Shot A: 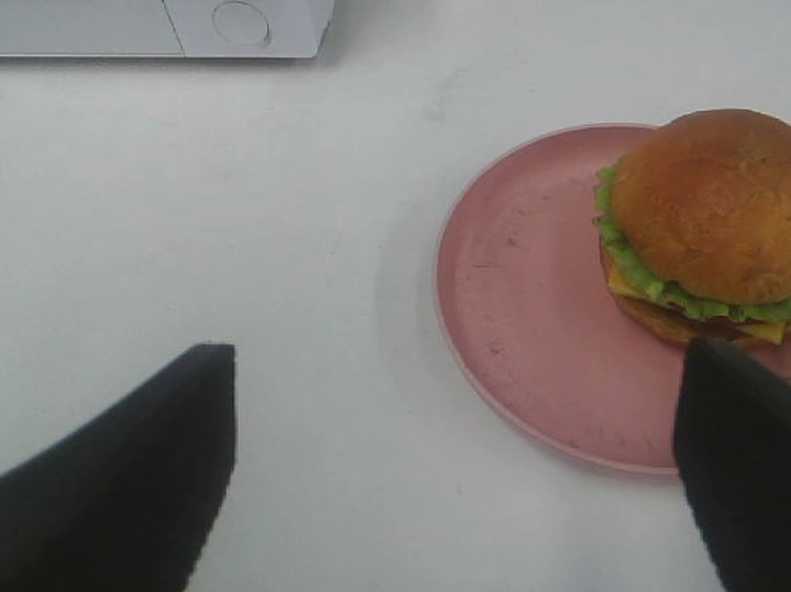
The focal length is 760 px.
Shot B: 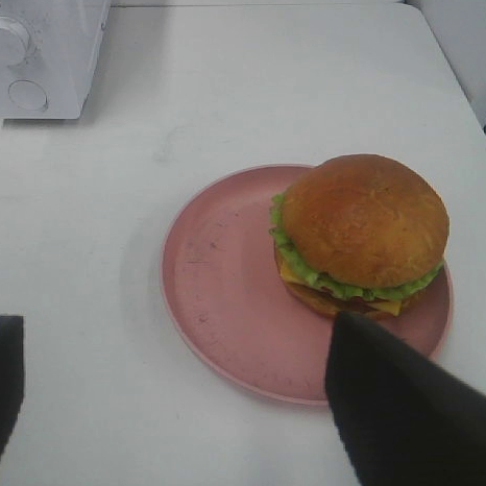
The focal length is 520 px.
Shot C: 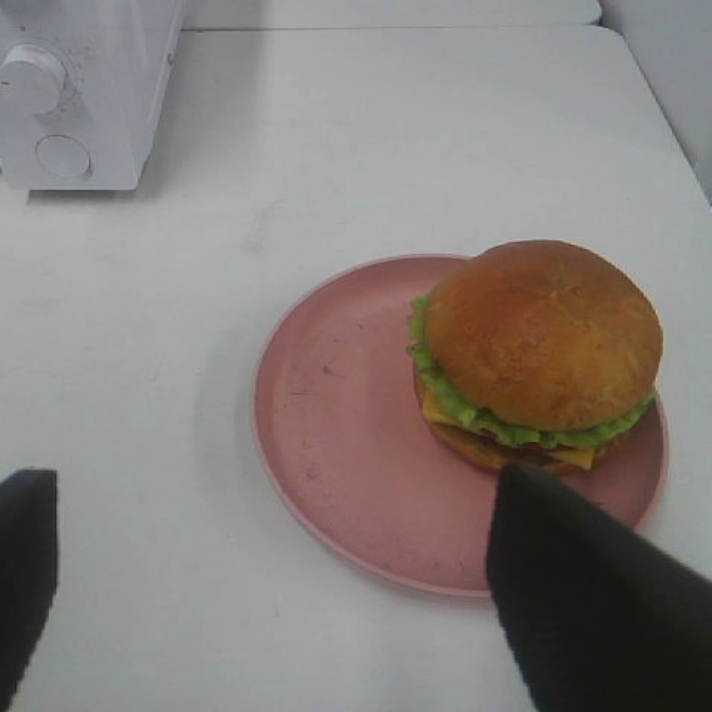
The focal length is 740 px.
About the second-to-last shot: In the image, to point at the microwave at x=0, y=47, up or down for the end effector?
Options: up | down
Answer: up
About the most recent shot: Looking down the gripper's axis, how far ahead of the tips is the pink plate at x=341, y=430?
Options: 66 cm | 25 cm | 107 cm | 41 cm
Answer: 25 cm
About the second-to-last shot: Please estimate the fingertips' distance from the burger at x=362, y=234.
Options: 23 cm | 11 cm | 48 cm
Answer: 23 cm
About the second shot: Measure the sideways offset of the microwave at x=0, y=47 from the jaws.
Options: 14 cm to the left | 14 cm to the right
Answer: 14 cm to the left
